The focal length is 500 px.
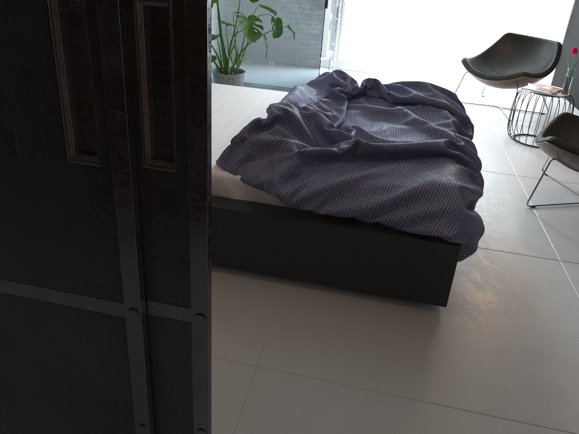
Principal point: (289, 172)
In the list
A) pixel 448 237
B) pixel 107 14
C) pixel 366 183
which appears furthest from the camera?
pixel 366 183

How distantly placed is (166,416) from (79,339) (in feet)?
0.86

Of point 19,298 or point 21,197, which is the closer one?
point 21,197

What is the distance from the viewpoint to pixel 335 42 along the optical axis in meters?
6.04

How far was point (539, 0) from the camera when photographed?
5.38 metres

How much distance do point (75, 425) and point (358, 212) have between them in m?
1.24

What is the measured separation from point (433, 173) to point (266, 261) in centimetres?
81

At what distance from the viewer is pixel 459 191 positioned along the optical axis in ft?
6.73

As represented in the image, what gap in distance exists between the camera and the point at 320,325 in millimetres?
1981

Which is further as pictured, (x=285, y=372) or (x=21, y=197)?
(x=285, y=372)

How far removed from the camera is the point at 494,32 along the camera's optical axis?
5.57m

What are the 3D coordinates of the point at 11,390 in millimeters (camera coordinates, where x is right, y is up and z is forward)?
(-637, -501, 1145)

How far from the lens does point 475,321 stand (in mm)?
2062

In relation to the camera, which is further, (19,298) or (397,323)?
(397,323)

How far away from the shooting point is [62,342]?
104 centimetres

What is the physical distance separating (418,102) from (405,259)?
1132 mm

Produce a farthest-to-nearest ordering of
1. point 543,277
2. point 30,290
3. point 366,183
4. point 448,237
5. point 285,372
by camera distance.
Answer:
point 543,277
point 366,183
point 448,237
point 285,372
point 30,290

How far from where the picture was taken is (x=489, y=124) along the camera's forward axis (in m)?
4.53

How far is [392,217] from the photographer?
6.58ft

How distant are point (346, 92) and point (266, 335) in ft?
5.22

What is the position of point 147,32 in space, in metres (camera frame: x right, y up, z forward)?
(-0.22, 0.22, 0.77)

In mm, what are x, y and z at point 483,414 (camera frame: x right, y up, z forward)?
(641, -799, 1648)

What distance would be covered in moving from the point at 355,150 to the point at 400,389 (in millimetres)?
1009
